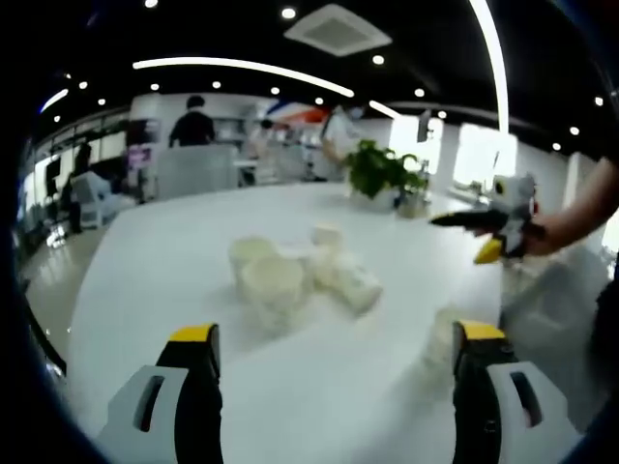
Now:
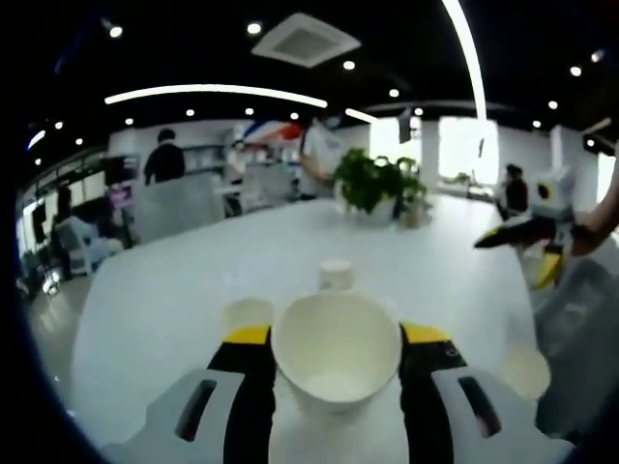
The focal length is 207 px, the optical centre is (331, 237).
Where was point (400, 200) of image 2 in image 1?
[403, 193]
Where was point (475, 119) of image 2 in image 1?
[497, 131]
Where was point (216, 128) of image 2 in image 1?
[239, 102]
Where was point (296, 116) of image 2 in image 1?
[321, 101]
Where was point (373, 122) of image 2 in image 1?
[396, 118]
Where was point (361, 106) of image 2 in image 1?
[386, 101]
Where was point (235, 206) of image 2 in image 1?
[249, 179]
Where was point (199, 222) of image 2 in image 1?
[215, 188]
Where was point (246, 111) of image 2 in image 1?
[271, 90]
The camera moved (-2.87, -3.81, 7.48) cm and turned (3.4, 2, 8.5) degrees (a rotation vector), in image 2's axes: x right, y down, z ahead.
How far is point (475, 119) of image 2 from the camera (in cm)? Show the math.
In image 1: (497, 131)
Lens distortion: too large to triangulate
Depth by eye: about 355.0 cm
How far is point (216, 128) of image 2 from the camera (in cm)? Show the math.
In image 1: (239, 102)
Lens distortion: too large to triangulate
Depth by eye: about 396.1 cm
